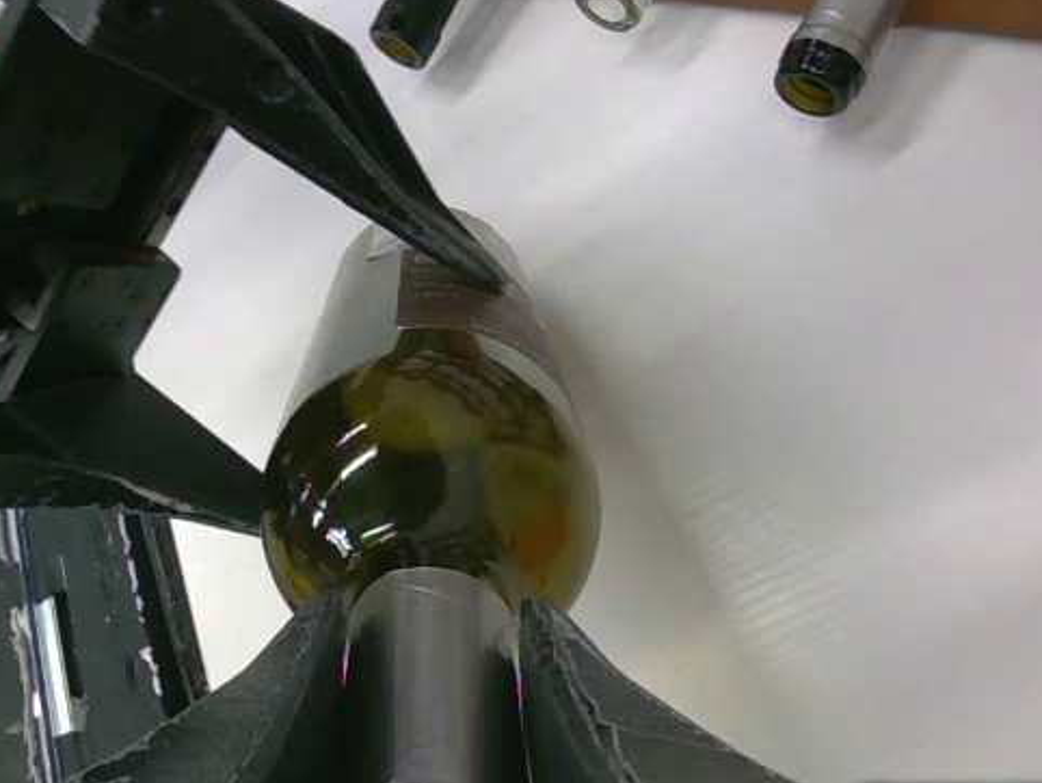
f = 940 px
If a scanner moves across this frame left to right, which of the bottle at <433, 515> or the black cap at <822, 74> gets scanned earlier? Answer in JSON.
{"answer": "the bottle"}
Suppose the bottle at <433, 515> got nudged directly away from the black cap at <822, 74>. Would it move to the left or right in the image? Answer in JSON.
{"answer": "left"}
